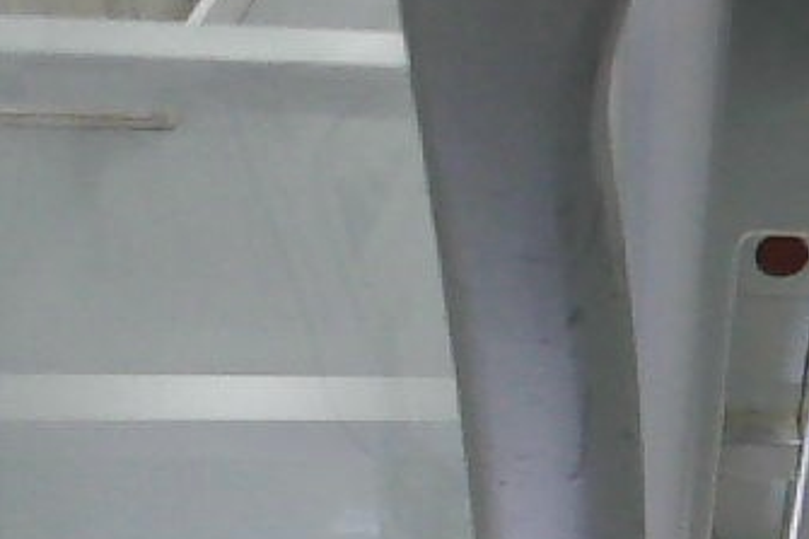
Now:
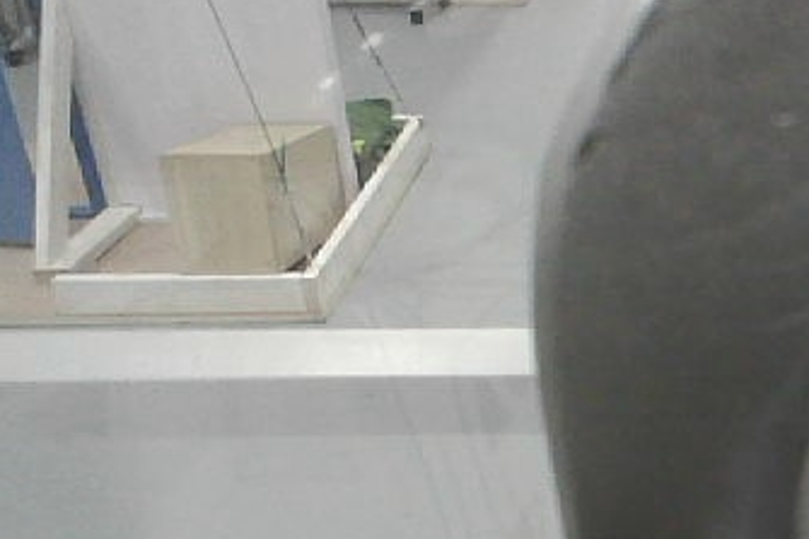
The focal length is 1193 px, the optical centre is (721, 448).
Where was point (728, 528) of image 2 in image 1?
[543, 99]
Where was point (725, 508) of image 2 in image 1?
[541, 82]
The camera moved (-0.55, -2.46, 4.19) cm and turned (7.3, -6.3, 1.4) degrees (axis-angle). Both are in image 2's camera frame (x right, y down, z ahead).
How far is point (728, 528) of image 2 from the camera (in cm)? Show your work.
In image 1: (543, 99)
Lens distortion: small
Without the rotation = (543, 99) rotated by (-7.3, 6.3, -1.4) degrees = (672, 264)
Shift in y = 264 − 528 = -264 px
Pixels from centre = 264 − 448 = -184 px
Depth = (focal length × move down − pixels from centre × move ahead) / shift = (1193 × (-2.46) − (-184) × 4.19) / (-264) = (-2934.78 − (-770.96)) / (-264) = -2163.82 / (-264) = 8.2 cm
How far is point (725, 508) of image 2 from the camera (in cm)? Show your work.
In image 1: (541, 82)
Lens distortion: small
Without the rotation = (541, 82) rotated by (-7.3, 6.3, -1.4) degrees = (670, 249)
Shift in y = 249 − 508 = -259 px
Pixels from centre = 249 − 448 = -199 px
Depth = (focal length × move down − pixels from centre × move ahead) / shift = (1193 × (-2.46) − (-199) × 4.19) / (-259) = (-2934.78 − (-833.81)) / (-259) = -2100.97 / (-259) = 8.1 cm
